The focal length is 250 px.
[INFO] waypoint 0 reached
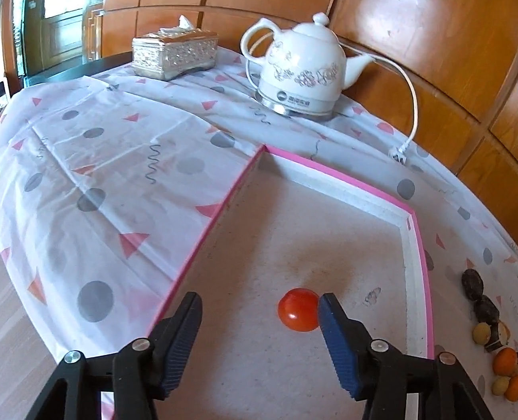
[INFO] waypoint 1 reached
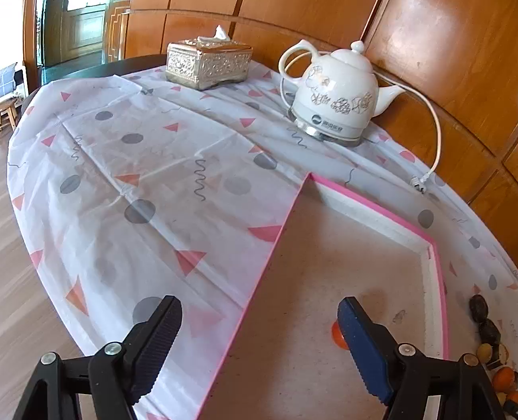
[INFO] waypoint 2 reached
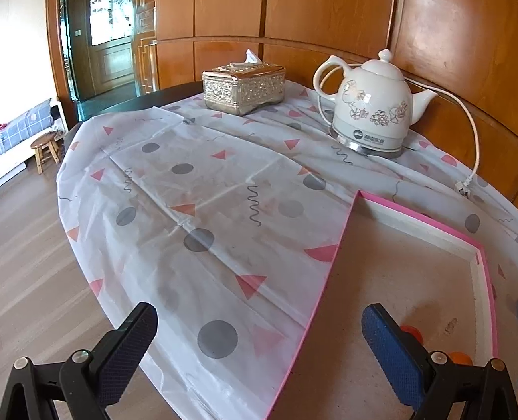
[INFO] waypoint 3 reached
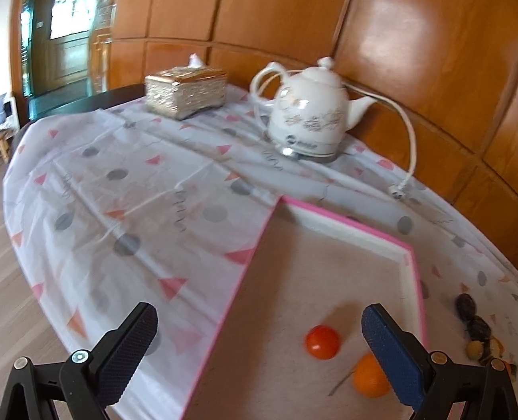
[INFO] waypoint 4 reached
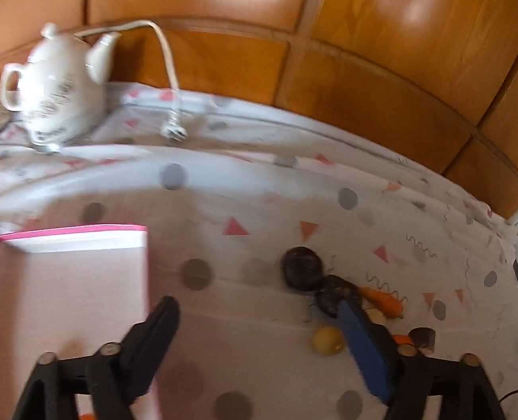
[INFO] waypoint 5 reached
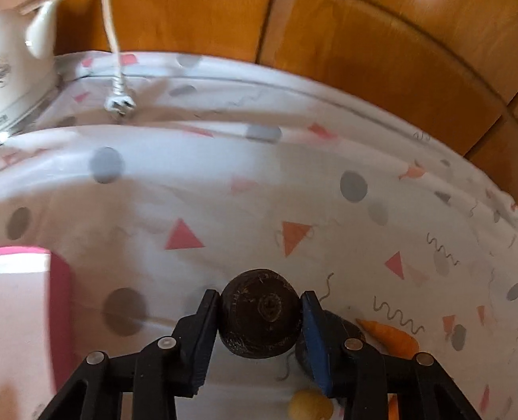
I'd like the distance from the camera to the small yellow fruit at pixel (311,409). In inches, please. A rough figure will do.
The z-distance from the camera to the small yellow fruit at pixel (311,409) is 4 in.
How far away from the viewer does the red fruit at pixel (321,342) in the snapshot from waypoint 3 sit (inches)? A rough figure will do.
The red fruit at pixel (321,342) in the snapshot from waypoint 3 has a depth from the camera of 6 in.
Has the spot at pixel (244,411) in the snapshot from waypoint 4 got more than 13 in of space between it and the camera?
no
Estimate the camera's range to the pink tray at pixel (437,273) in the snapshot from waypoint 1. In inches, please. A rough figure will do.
Looking through the camera, the pink tray at pixel (437,273) in the snapshot from waypoint 1 is about 8 in away.
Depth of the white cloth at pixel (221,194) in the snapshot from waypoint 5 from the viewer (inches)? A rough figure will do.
The white cloth at pixel (221,194) in the snapshot from waypoint 5 has a depth from the camera of 7 in.
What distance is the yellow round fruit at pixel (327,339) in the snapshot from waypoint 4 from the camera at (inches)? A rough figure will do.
Looking through the camera, the yellow round fruit at pixel (327,339) in the snapshot from waypoint 4 is about 7 in away.
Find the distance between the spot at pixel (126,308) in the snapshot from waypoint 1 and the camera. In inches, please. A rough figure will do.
The spot at pixel (126,308) in the snapshot from waypoint 1 is at a depth of 6 in.
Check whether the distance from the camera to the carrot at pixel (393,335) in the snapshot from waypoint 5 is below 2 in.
no
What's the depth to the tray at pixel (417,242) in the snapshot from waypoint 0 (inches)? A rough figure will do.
The camera is separated from the tray at pixel (417,242) in the snapshot from waypoint 0 by 8 in.
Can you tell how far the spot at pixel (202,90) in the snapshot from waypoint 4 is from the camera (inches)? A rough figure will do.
The spot at pixel (202,90) in the snapshot from waypoint 4 has a depth from the camera of 14 in.
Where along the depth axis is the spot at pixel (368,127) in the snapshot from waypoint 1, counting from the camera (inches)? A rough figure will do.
The distance between the lens and the spot at pixel (368,127) in the snapshot from waypoint 1 is 18 in.
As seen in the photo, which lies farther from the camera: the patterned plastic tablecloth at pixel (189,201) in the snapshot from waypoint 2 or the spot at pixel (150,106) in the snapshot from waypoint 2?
From the camera's viewpoint, the farther of the patterned plastic tablecloth at pixel (189,201) in the snapshot from waypoint 2 and the spot at pixel (150,106) in the snapshot from waypoint 2 is the spot at pixel (150,106) in the snapshot from waypoint 2.
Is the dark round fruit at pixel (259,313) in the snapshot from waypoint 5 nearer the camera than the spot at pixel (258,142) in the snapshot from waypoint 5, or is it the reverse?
Checking the dark round fruit at pixel (259,313) in the snapshot from waypoint 5 against the spot at pixel (258,142) in the snapshot from waypoint 5, the one with less depth is the dark round fruit at pixel (259,313) in the snapshot from waypoint 5.
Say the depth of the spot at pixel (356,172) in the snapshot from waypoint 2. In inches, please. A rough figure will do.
The spot at pixel (356,172) in the snapshot from waypoint 2 sits 13 in from the camera.
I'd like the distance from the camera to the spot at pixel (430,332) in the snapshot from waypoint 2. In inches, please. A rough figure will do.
Seen from the camera, the spot at pixel (430,332) in the snapshot from waypoint 2 lies at a depth of 6 in.
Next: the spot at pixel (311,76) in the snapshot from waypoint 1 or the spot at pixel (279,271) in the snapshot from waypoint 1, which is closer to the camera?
In the depth comparison of the spot at pixel (311,76) in the snapshot from waypoint 1 and the spot at pixel (279,271) in the snapshot from waypoint 1, the closer one is the spot at pixel (279,271) in the snapshot from waypoint 1.
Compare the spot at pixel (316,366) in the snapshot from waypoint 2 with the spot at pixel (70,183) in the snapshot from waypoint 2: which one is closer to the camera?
Looking at the spot at pixel (316,366) in the snapshot from waypoint 2 and the spot at pixel (70,183) in the snapshot from waypoint 2, the camera sits closer to the spot at pixel (316,366) in the snapshot from waypoint 2.
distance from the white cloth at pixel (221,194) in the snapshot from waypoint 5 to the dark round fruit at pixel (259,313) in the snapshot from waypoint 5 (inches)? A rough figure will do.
Going straight from the white cloth at pixel (221,194) in the snapshot from waypoint 5 to the dark round fruit at pixel (259,313) in the snapshot from waypoint 5 covers 4 in.
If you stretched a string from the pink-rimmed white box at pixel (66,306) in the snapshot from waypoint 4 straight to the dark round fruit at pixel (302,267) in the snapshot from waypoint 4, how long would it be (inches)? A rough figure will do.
As the crow flies, the pink-rimmed white box at pixel (66,306) in the snapshot from waypoint 4 to the dark round fruit at pixel (302,267) in the snapshot from waypoint 4 is 8 in.
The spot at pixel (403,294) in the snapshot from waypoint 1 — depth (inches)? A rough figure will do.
The spot at pixel (403,294) in the snapshot from waypoint 1 is at a depth of 8 in.
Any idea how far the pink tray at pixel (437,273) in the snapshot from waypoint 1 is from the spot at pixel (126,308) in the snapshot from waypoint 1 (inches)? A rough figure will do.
Measured in 3D, the distance from the pink tray at pixel (437,273) in the snapshot from waypoint 1 to the spot at pixel (126,308) in the snapshot from waypoint 1 is 12 in.
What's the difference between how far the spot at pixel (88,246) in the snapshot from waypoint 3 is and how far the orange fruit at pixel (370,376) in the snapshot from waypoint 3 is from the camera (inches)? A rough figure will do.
Relative to the camera, the spot at pixel (88,246) in the snapshot from waypoint 3 is deeper than the orange fruit at pixel (370,376) in the snapshot from waypoint 3 by 3 in.
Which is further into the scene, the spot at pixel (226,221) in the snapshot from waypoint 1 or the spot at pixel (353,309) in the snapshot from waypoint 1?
Looking at the spot at pixel (226,221) in the snapshot from waypoint 1 and the spot at pixel (353,309) in the snapshot from waypoint 1, the one further back is the spot at pixel (226,221) in the snapshot from waypoint 1.
